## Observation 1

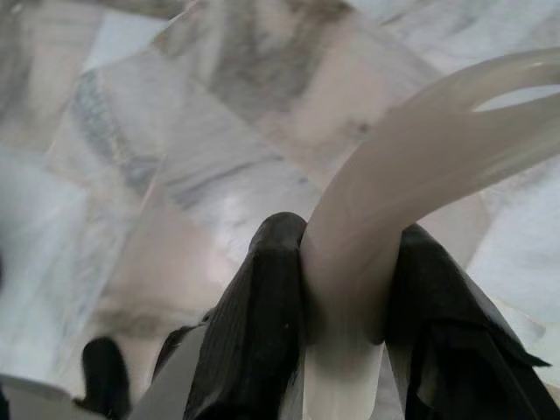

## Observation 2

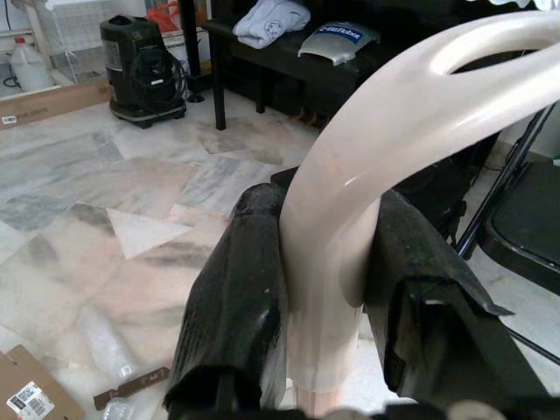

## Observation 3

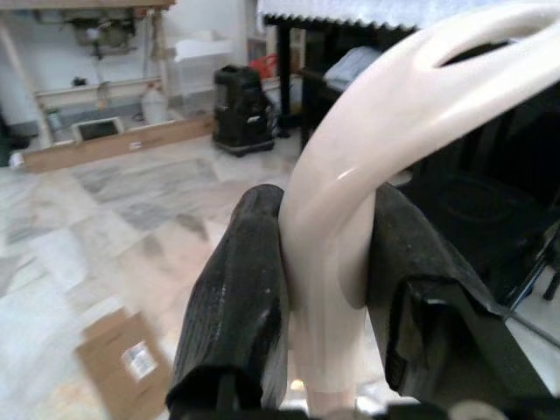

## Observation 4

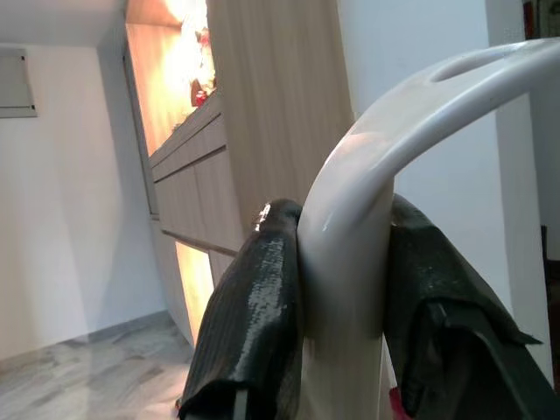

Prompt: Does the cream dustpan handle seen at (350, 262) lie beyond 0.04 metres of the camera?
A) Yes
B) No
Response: A

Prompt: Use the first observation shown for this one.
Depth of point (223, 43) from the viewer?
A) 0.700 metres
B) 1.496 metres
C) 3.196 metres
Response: A

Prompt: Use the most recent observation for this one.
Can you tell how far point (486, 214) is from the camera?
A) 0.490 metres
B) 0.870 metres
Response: B

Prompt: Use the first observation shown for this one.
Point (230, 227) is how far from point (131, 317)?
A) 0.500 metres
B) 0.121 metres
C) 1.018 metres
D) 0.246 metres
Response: D

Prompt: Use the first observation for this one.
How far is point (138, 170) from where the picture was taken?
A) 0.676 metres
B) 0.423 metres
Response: A

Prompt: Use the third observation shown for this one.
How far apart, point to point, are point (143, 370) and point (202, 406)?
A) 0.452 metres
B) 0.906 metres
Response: B

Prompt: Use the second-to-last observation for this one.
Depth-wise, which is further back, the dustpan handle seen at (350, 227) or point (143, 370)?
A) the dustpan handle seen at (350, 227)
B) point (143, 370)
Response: B

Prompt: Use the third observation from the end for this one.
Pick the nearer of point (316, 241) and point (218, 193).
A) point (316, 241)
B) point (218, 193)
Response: A

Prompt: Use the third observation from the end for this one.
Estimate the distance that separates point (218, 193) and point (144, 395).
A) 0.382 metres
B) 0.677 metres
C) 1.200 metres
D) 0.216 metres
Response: B

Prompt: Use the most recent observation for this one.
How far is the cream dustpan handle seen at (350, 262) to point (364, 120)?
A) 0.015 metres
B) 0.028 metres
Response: B

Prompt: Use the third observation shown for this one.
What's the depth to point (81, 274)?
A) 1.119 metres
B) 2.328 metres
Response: A

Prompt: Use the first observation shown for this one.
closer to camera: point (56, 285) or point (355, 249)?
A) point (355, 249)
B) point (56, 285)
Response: A

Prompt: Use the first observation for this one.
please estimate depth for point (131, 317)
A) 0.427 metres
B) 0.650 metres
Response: B

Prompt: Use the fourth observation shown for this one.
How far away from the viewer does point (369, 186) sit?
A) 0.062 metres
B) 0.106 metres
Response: A

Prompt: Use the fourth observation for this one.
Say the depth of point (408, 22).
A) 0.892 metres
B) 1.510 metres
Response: A

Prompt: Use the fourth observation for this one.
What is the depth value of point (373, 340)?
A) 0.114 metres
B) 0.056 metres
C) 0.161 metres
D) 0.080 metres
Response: D

